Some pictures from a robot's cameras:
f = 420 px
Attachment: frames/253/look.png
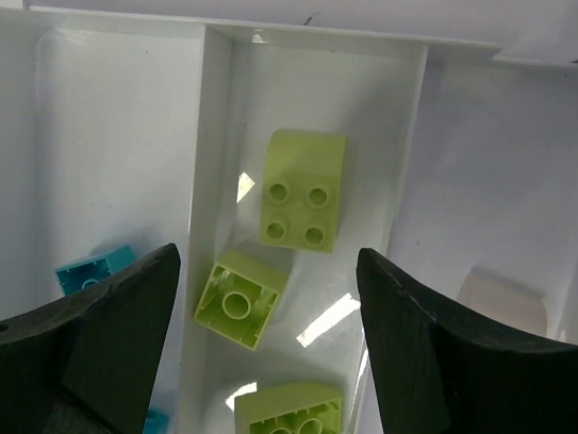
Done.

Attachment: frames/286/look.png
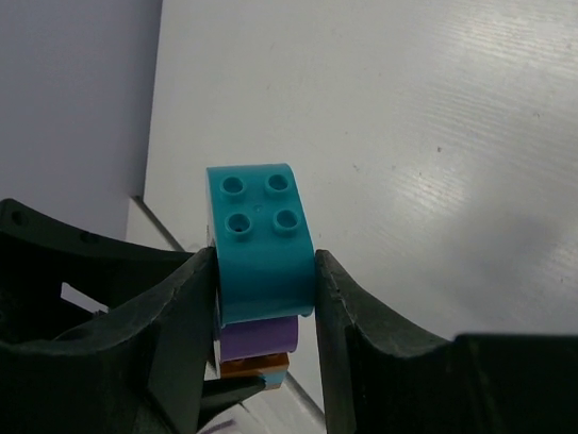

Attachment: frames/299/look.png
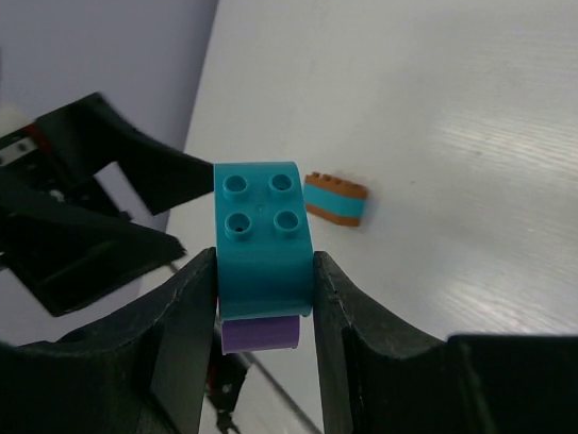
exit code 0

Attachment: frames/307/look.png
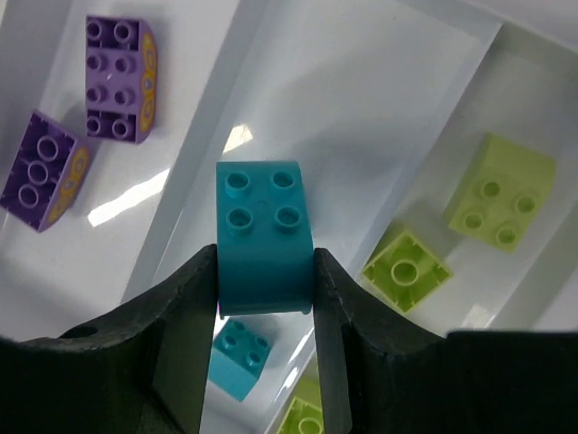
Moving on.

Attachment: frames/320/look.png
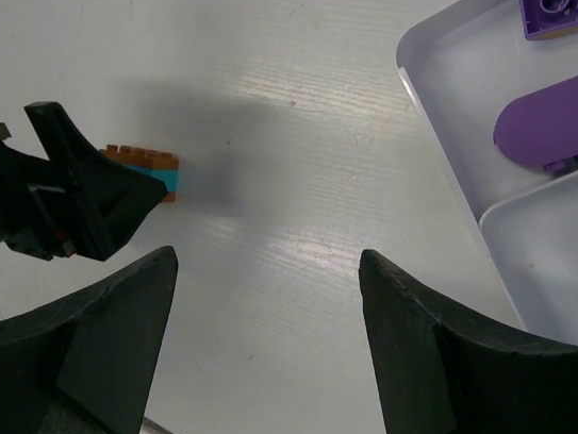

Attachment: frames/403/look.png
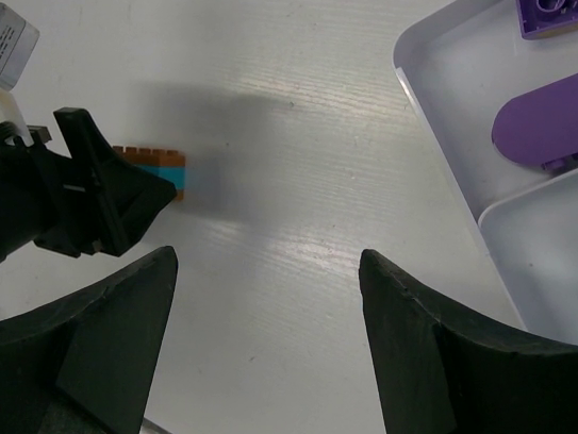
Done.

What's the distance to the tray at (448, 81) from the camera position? 10.2 in.
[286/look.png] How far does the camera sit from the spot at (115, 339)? 2.8 in.
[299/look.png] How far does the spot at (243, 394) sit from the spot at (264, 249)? 18.7 in.
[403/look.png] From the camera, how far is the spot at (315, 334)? 12.6 in.
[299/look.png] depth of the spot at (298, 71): 20.5 in.
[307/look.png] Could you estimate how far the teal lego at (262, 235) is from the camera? 5.5 in.
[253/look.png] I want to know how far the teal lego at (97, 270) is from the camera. 7.8 in.
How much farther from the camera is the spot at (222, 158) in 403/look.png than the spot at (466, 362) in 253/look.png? 10.9 in.
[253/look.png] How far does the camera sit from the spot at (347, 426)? 8.1 in.
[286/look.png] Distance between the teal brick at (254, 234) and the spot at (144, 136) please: 25.8 in.
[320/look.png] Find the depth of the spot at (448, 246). 10.7 in.
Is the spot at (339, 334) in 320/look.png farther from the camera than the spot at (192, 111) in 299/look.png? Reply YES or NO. NO.
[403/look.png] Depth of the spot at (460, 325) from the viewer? 3.2 in.
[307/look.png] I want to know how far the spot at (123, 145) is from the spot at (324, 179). 4.6 in.
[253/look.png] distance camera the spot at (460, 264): 7.1 in.
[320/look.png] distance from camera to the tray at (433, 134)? 9.0 in.
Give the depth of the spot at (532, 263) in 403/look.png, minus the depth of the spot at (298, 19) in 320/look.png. -1.8 in.
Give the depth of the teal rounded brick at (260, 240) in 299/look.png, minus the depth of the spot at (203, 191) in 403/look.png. -8.3 in.
